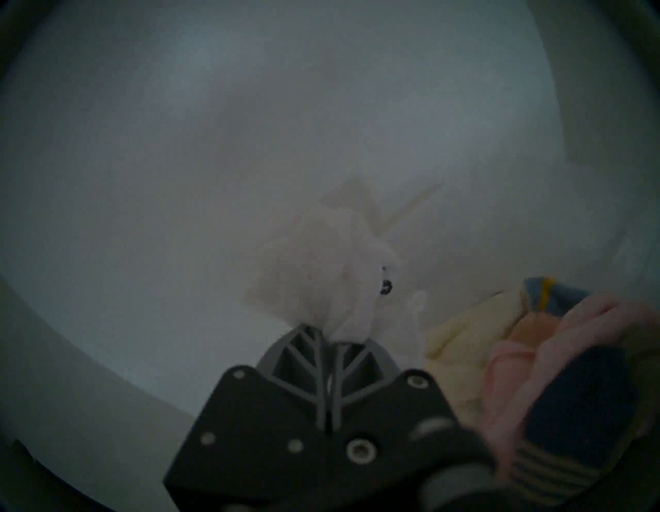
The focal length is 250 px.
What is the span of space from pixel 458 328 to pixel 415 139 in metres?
0.269

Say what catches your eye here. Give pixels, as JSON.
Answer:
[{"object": "socks", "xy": [322, 282]}]

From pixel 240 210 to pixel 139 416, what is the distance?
360 mm

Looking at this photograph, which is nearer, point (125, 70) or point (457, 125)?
point (125, 70)

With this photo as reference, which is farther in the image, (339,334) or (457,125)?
(457,125)

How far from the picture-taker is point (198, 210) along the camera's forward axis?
297mm

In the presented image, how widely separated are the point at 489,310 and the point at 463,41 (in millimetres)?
390

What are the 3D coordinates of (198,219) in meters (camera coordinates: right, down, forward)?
(-0.162, -0.044, 0.302)

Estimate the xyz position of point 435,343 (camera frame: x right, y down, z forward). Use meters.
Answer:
(0.134, 0.110, 0.303)

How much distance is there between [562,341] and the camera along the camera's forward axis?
173 mm

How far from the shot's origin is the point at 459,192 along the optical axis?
420 mm

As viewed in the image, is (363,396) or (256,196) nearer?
(363,396)

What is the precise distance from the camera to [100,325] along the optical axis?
0.304m

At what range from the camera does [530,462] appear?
0.143 metres

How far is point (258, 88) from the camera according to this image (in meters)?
0.265

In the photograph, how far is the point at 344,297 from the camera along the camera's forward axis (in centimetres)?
11.5

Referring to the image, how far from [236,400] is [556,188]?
26.12 inches

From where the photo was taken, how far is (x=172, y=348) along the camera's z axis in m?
0.357
